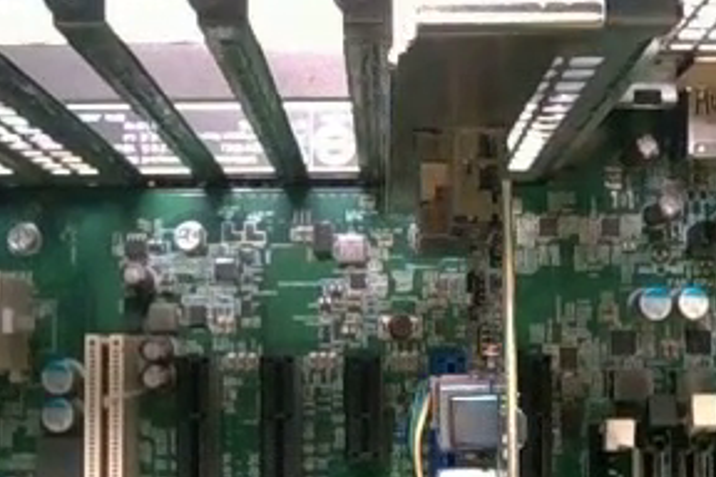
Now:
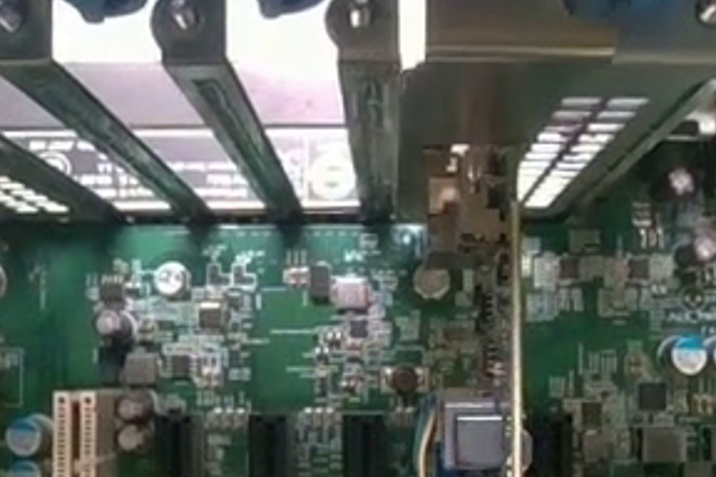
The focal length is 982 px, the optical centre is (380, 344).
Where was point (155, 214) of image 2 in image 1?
[175, 179]
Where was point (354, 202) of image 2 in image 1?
[354, 168]
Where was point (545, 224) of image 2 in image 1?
[526, 187]
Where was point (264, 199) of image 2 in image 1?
[274, 164]
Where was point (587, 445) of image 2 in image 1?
[565, 386]
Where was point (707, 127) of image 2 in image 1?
[668, 97]
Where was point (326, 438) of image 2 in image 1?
[329, 379]
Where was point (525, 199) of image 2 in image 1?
[507, 161]
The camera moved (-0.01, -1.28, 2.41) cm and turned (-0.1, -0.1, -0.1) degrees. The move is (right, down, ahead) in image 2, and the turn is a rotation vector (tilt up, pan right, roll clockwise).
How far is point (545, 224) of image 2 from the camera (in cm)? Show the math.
Match in image 1: (526, 187)
Lens distortion: small
Without the rotation = (526, 187) rotated by (0.1, 0.1, 0.1) degrees = (528, 185)
Disparity in y = 185 - 224 = -39 px
Pixels from centre = 185 - 344 = -159 px
Depth = (focal length * move down - pixels from centre * move ahead) / disparity = (982 * (-1.28) - (-159) * 2.41) / (-39) = (-1256.96 - (-383.19)) / (-39) = -873.77 / (-39) = 22.4 cm
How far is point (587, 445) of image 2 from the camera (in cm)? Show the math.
Match in image 1: (565, 386)
Lens distortion: small
Without the rotation = (565, 386) rotated by (0.1, 0.1, 0.1) degrees = (567, 385)
Disparity in y = 385 - 445 = -60 px
Pixels from centre = 385 - 344 = 41 px
Depth = (focal length * move down - pixels from centre * move ahead) / disparity = (982 * (-1.28) - 41 * 2.41) / (-60) = (-1256.96 - 98.81) / (-60) = -1355.77 / (-60) = 22.6 cm
